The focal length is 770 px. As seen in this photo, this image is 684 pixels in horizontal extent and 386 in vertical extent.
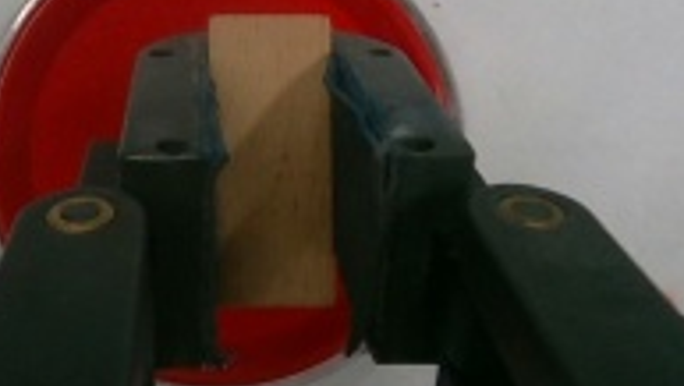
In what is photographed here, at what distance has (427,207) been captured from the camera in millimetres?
84

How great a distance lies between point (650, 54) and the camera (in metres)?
0.15

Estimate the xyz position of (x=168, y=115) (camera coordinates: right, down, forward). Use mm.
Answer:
(-20, -9, 86)

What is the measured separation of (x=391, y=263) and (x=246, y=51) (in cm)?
3.5

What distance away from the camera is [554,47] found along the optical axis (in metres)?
0.14

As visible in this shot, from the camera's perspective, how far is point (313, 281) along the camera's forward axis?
10.3 centimetres

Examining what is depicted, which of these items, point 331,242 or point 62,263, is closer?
point 62,263

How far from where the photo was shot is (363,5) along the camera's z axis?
4.97 inches

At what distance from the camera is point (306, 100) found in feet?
0.33

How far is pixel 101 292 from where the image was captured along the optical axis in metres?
0.07

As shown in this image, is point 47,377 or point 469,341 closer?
point 47,377

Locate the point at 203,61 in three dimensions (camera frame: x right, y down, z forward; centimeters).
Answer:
(-1.8, -1.7, 9.9)

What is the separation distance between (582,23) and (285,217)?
0.243 ft

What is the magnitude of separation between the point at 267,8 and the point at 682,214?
0.08 m

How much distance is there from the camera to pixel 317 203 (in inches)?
4.03

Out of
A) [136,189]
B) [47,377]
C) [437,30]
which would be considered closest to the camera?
[47,377]

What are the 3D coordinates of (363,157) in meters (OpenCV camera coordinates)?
(0.002, -0.004, 0.089)

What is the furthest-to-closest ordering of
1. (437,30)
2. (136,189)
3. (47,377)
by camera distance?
(437,30)
(136,189)
(47,377)

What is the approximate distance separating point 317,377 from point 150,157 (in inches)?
2.71

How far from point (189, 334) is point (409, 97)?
37 mm

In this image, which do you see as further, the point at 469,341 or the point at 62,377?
the point at 469,341

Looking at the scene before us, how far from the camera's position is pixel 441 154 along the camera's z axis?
8.3 cm

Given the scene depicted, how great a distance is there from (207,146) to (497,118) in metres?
0.07
